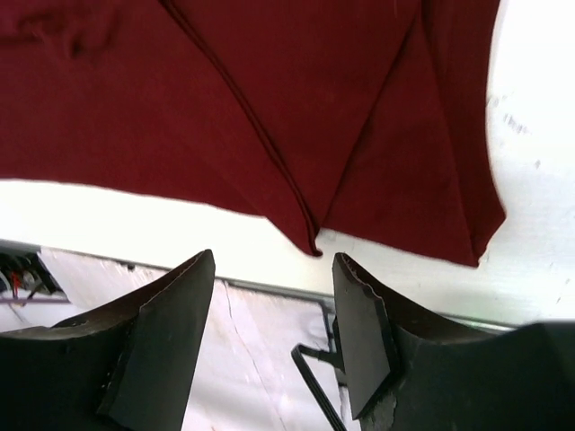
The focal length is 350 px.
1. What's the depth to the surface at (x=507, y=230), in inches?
around 7.3 inches
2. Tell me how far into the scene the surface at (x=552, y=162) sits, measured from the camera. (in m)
around 0.160 meters
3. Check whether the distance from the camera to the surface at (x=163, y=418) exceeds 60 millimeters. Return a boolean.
true
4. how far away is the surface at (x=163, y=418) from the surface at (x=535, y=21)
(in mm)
around 189 millimeters
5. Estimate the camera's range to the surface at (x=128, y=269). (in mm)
around 365 millimeters
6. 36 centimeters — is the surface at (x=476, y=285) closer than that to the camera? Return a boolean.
true
